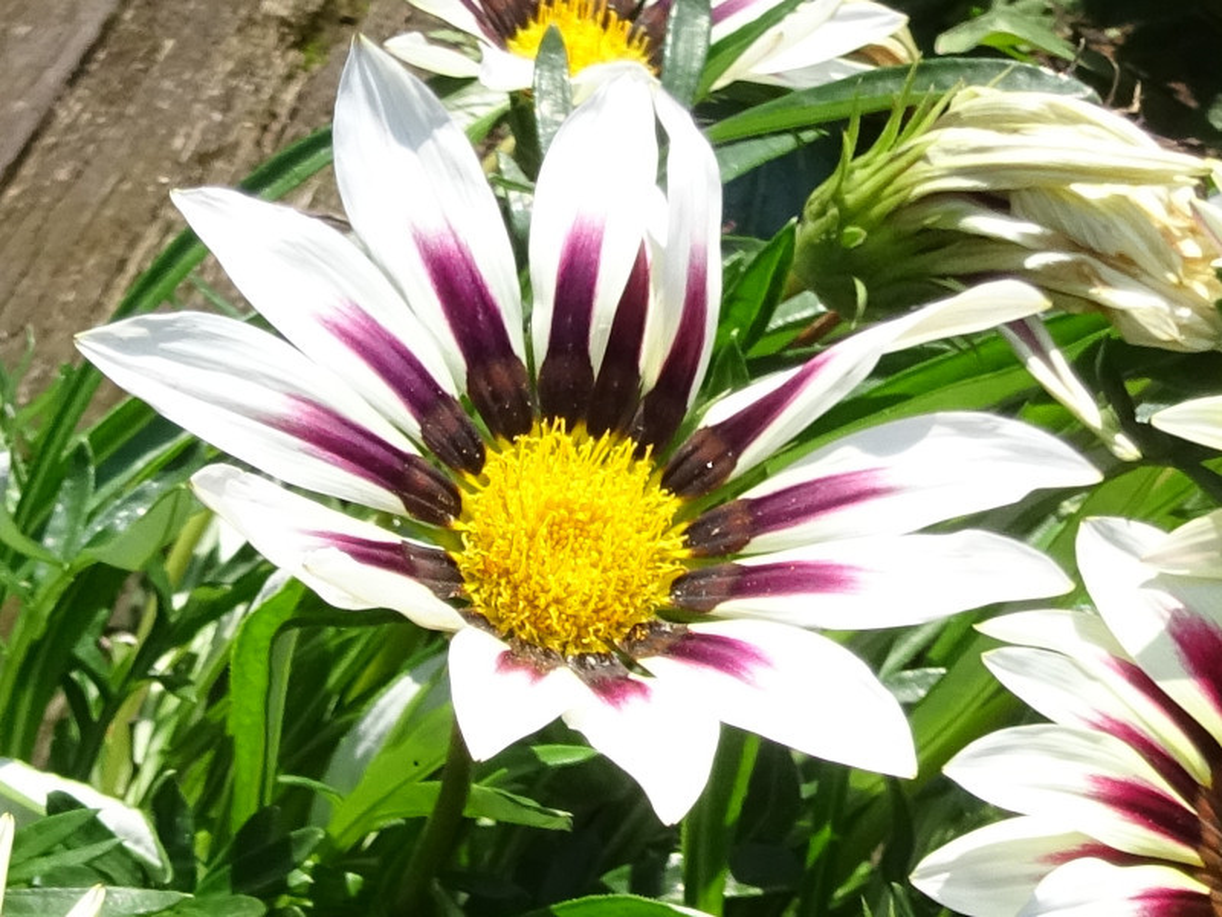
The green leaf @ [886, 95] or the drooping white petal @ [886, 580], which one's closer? The drooping white petal.
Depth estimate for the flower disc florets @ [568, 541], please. Approximately 157 millimeters.
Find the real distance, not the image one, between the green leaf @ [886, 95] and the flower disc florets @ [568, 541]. Approximately 61 millimeters.
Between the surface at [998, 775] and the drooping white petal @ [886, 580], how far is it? Approximately 18 millimeters.
